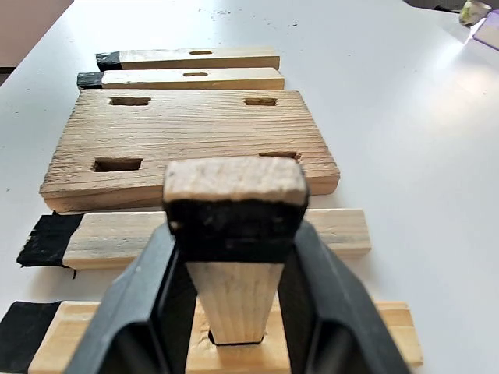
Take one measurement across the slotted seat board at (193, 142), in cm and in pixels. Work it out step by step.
Real size: about 19.6 cm
Endpoints: (55, 152), (319, 134)
Apparent size = sqrt((319 - 55)^2 + (152 - 134)^2) = 265 px
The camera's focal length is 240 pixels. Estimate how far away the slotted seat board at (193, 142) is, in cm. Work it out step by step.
Depth = focal length * real size / apparent size = 240 * 19.6 / 265 = 17.8 cm
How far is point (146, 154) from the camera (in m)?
0.167
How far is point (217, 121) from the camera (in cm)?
19.2
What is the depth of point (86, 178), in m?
0.154
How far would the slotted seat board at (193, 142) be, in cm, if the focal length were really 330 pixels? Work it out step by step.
Depth = focal length * real size / apparent size = 330 * 19.6 / 265 = 24.4 cm
